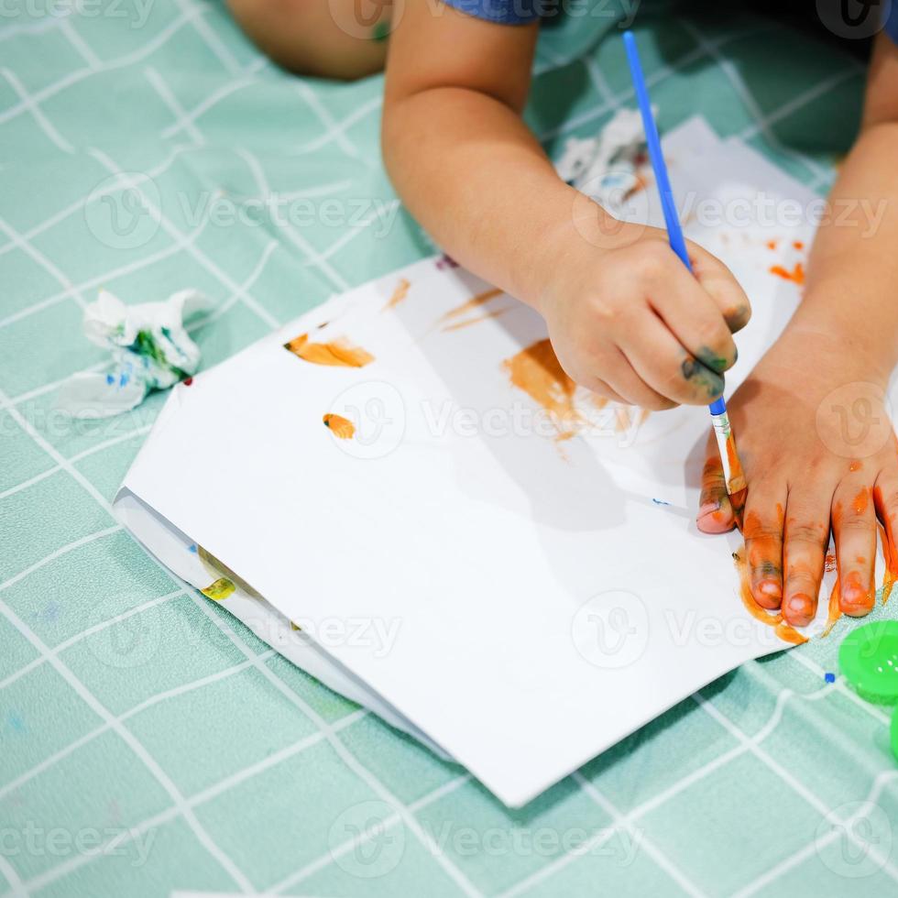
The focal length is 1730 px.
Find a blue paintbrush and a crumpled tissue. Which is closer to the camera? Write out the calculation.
Blue paintbrush: pixel (679, 249), depth ~ 55.6 cm
Crumpled tissue: pixel (134, 353), depth ~ 66.3 cm
Compare the depths: 55.6 < 66.3
Answer: blue paintbrush
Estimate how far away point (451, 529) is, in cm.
59.5
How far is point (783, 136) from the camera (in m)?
0.79
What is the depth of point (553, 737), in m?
0.54
